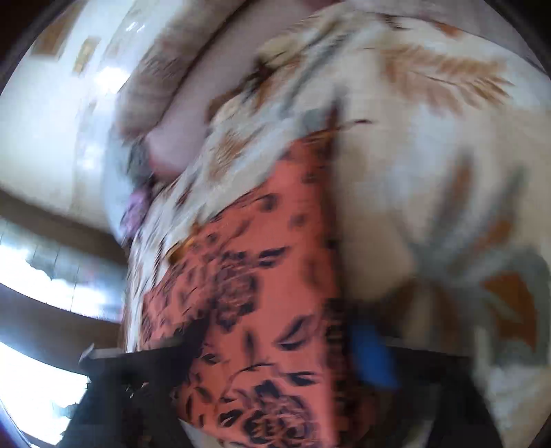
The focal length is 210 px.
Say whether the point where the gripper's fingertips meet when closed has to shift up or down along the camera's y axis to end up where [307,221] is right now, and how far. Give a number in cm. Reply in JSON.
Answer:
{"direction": "up", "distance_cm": 5.1}

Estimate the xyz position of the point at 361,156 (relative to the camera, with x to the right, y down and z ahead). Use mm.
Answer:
(67, -70, 154)

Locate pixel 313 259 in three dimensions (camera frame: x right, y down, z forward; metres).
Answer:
(0.021, 0.010, 0.128)

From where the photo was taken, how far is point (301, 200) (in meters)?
0.151

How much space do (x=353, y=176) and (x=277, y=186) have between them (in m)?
0.066

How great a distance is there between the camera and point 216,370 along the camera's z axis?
0.167 meters

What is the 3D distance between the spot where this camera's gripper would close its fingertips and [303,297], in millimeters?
16

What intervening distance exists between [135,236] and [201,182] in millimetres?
617

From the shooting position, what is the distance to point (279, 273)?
0.470 feet

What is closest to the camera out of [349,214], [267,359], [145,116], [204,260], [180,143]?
[267,359]

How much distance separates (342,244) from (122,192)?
36.56 inches

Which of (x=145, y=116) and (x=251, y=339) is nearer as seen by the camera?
(x=251, y=339)

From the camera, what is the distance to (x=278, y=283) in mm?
142

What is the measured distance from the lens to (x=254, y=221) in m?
0.190

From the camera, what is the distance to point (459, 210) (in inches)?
3.52

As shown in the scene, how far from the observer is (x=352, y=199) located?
0.151 metres

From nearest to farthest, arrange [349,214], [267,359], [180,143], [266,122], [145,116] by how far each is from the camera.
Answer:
[267,359] < [349,214] < [266,122] < [145,116] < [180,143]

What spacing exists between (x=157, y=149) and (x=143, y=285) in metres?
0.449

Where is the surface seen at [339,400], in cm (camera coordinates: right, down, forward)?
(3.1, 8.1, 8.4)

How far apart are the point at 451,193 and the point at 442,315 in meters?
0.072

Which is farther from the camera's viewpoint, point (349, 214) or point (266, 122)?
point (266, 122)

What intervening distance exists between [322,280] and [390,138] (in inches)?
4.92

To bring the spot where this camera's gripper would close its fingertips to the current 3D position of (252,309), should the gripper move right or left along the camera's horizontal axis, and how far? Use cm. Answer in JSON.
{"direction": "left", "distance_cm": 2.2}

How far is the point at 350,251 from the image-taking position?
0.140 m

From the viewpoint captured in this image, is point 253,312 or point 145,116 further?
point 145,116

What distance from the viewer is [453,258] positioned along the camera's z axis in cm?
8.7

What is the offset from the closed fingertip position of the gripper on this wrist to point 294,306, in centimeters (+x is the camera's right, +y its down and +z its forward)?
(0.8, 0.2, -0.5)
